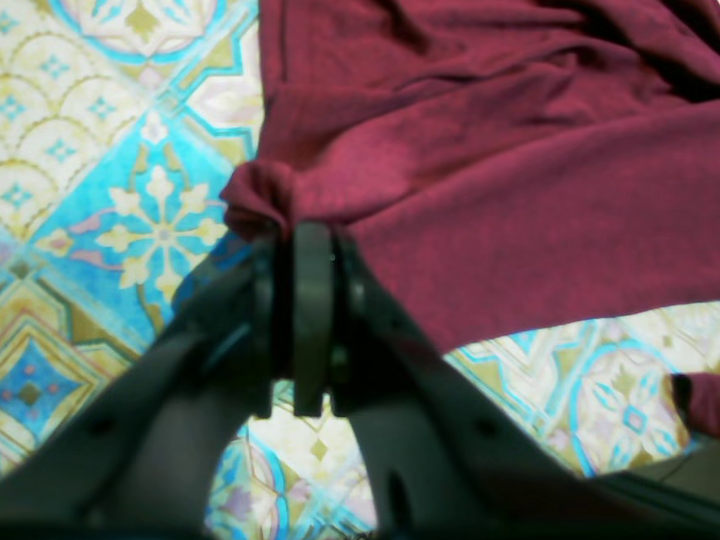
Which one is closer to the lens, the point at (678, 433) or the point at (430, 401), in this image?
The point at (430, 401).
Which is farther away in this picture, the point at (637, 304) or the point at (204, 384)?
The point at (637, 304).
what depth is the point at (467, 226) at
Approx. 25 cm.
